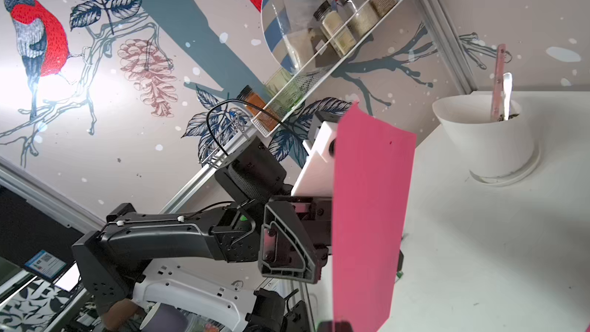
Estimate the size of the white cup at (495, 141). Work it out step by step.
Actual size ≈ 17.2 cm
Opposite edges: (467, 94), (518, 179)
Size in the image = √((518 - 467)² + (179 - 94)²) = 99 px
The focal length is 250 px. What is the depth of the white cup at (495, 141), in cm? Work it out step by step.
Depth = focal length · actual size / size in the image = 250 · 17.2 / 99 = 43.4 cm
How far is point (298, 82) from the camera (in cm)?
59.9
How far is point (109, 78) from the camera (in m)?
0.59
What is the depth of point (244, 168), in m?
0.29
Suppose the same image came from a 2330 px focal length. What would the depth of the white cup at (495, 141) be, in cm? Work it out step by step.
Depth = focal length · actual size / size in the image = 2330 · 17.2 / 99 = 404.8 cm
